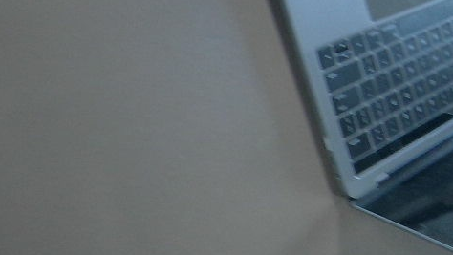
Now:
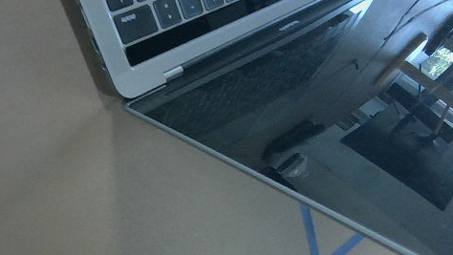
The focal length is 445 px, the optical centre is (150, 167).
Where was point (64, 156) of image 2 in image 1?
[313, 238]
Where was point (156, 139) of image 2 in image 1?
[369, 226]
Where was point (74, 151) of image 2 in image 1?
[319, 234]
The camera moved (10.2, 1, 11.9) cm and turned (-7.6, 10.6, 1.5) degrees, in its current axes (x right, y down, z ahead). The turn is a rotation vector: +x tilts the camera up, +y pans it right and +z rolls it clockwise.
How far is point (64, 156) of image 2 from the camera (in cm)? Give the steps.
Same point in image 1: (313, 238)
Lens distortion: small
With the camera's turn undone = (313, 238) rotated by (7.6, -10.6, -1.5) degrees = (224, 173)
Disparity in x = 224 - 64 = 160 px
Pixels from centre = 224 - 150 = 74 px
Depth = (focal length * move right - pixels from centre * move ahead) / disparity = (445 * 10.2 - 74 * 11.9) / 160 = (4539 - 880.6) / 160 = 3658.4 / 160 = 22.9 cm
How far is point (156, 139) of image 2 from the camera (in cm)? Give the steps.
Same point in image 1: (369, 226)
Lens distortion: small
With the camera's turn undone = (369, 226) rotated by (7.6, -10.6, -1.5) degrees = (274, 160)
Disparity in x = 274 - 156 = 118 px
Pixels from centre = 274 - 150 = 124 px
Depth = (focal length * move right - pixels from centre * move ahead) / disparity = (445 * 10.2 - 124 * 11.9) / 118 = (4539 - 1475.6) / 118 = 3063.4 / 118 = 26.0 cm
